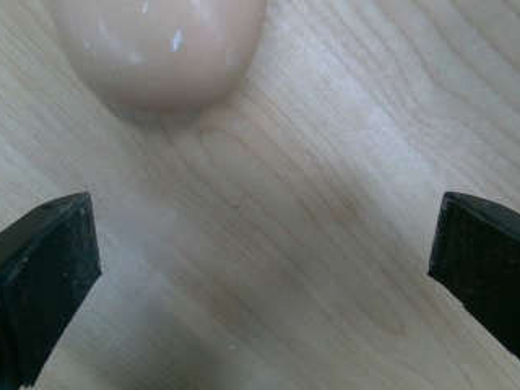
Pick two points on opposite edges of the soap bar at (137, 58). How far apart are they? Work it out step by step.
Physical span ≈ 4.7 cm
Edges: (69, 58), (251, 58)
Span in pixels = 251 - 69 = 182 px
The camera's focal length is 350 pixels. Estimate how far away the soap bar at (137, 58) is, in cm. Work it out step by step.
Depth = focal length · physical span / span in pixels = 350 · 4.7 / 182 = 9.0 cm
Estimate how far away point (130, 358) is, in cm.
12.9
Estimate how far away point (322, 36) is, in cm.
10.8
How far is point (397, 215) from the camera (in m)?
0.12
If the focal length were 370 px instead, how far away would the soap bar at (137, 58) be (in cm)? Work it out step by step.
Depth = focal length · physical span / span in pixels = 370 · 4.7 / 182 = 9.6 cm
